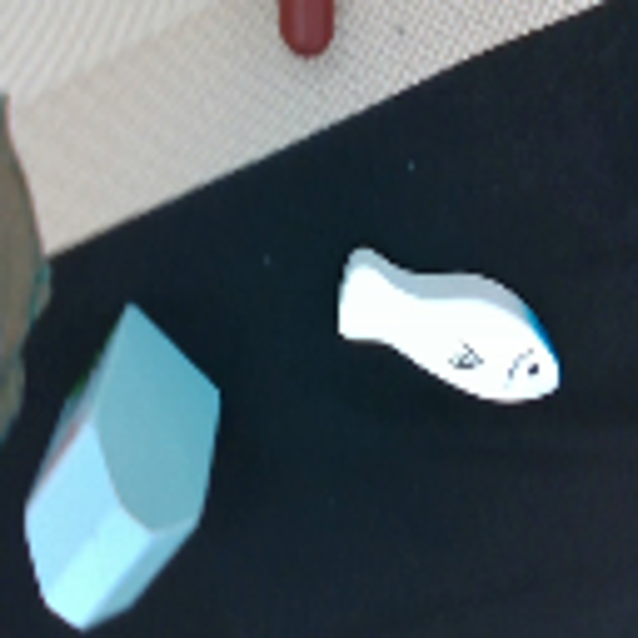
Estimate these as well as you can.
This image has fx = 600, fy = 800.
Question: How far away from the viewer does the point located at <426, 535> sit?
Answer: I'd estimate 28.7 cm.

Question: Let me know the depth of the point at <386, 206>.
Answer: It's about 22.6 cm away.

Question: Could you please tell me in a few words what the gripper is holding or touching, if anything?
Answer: Nothing that can be seen.

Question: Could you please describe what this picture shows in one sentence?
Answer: A white toy fish and a pale blue faceted block lie on a dark surface, with a light textured area, the rounded end of a dark red object and part of a brownish object at the edges.

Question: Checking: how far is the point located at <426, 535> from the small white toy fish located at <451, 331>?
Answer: ~9.2 cm

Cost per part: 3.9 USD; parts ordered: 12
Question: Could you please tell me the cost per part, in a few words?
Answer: 3.9 USD

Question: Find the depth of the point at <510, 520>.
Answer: Its depth is about 28.2 cm.

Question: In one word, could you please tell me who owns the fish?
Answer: Unknown

